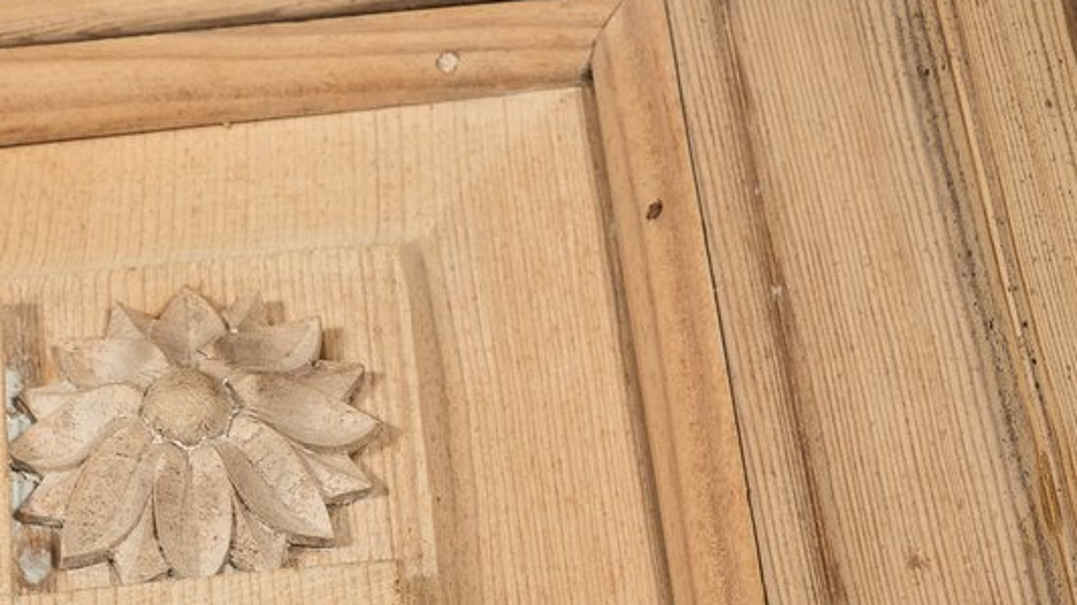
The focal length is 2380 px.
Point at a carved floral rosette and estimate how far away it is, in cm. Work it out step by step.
Location: (193, 444)
Edges: (23, 468), (375, 419)
Span in the image = sqrt((375 - 23)^2 + (468 - 419)^2) = 355 px
Actual span ≈ 5.3 cm
Depth = focal length * actual span / span in the image = 2380 * 5.3 / 355 = 35.5 cm
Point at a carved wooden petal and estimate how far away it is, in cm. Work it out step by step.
Location: (302, 411)
Edges: (229, 381), (367, 436)
Span in the image = sqrt((367 - 229)^2 + (436 - 381)^2) = 149 px
Actual span ≈ 2.2 cm
Depth = focal length * actual span / span in the image = 2380 * 2.2 / 149 = 35.1 cm
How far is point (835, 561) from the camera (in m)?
0.33
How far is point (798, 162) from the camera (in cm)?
34.6
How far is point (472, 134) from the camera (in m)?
0.37
